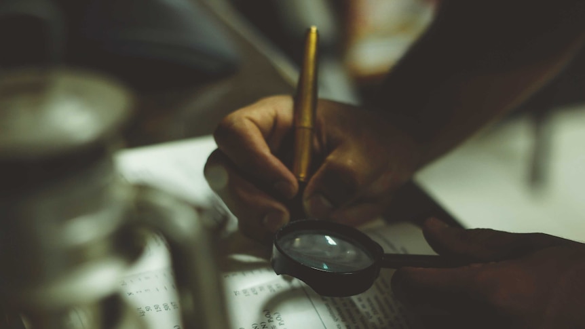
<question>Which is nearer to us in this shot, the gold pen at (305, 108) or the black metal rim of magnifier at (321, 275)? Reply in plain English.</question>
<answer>The black metal rim of magnifier sits closer.</answer>
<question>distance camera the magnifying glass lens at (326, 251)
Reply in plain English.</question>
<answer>Maybe 44.7 centimeters.</answer>
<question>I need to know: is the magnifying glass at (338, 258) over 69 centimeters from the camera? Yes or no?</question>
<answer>No</answer>
